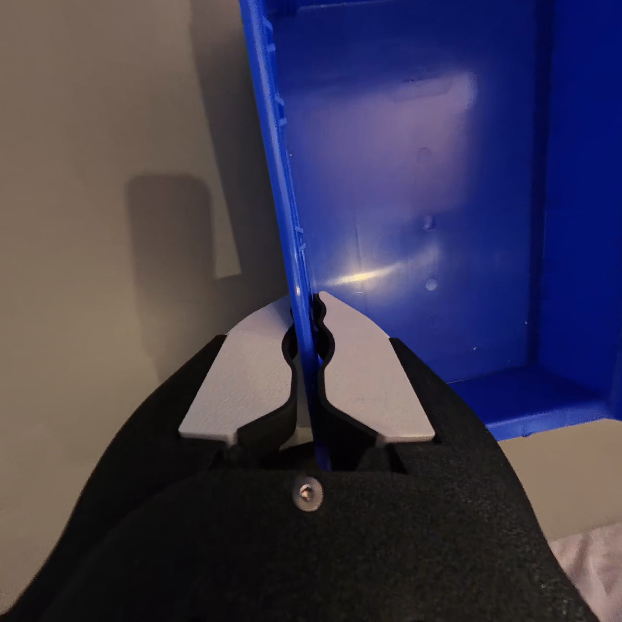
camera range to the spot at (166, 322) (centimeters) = 18.5
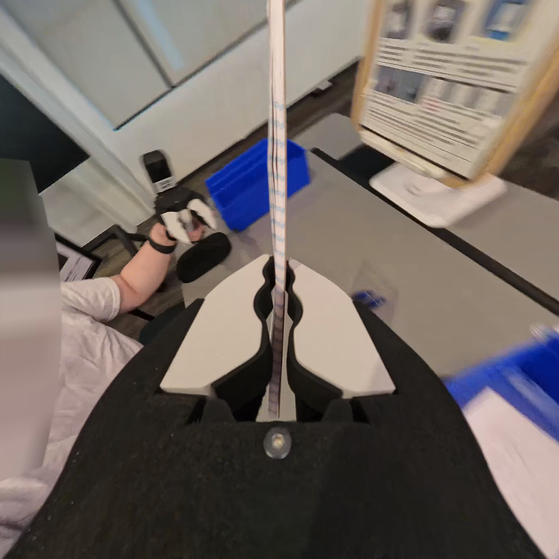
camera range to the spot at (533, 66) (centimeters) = 24.7
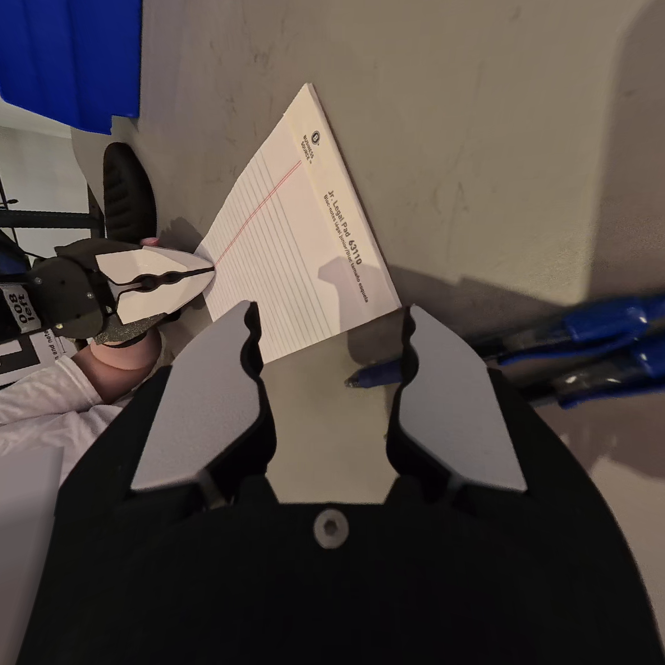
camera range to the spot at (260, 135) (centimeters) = 18.7
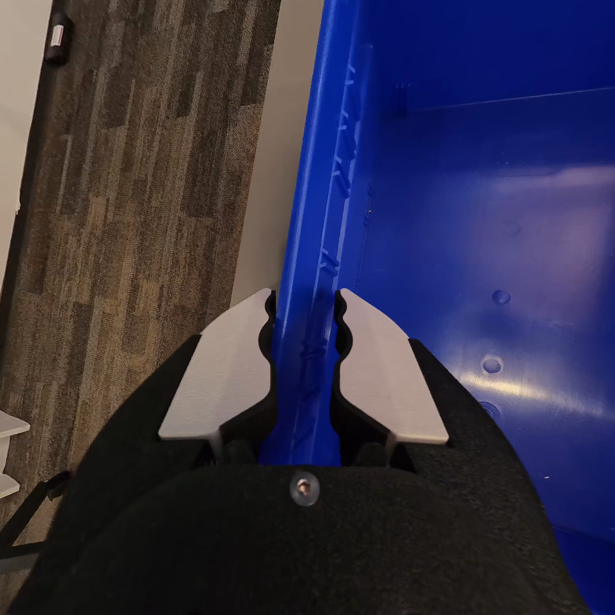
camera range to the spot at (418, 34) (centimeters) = 14.9
